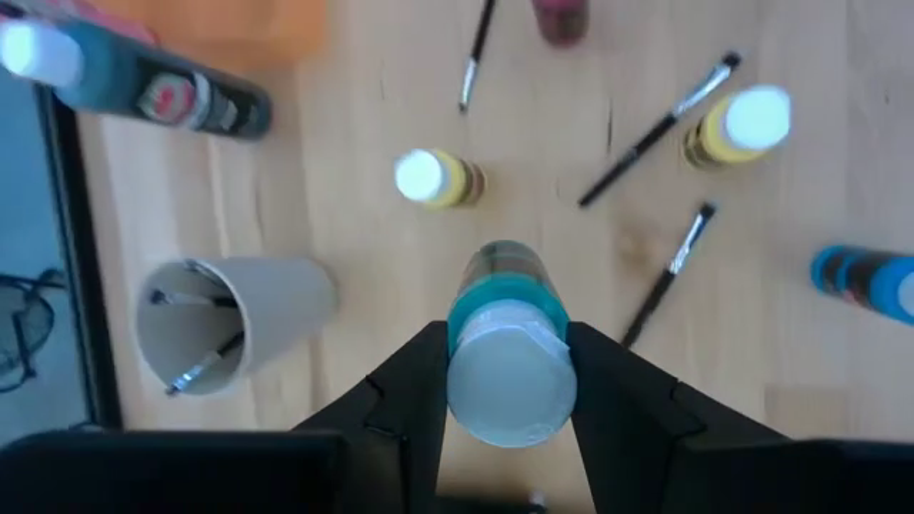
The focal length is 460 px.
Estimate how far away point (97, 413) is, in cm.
44.7
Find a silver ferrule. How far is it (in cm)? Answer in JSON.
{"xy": [721, 70], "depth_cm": 29.0}
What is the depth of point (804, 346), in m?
0.297
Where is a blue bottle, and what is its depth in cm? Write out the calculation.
Position in the image: (112, 76)
Opposite edges: (121, 114), (145, 44)
Apparent span = sqrt((145 - 121)**2 + (114 - 44)**2) = 74 px
Actual span ~ 4.5 cm
Depth = focal length * actual span / apparent span = 460 * 4.5 / 74 = 28.0 cm
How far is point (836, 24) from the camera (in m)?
0.275
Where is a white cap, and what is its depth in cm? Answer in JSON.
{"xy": [39, 52], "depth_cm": 23.0}
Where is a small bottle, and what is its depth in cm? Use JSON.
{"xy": [744, 127], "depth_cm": 20.8}
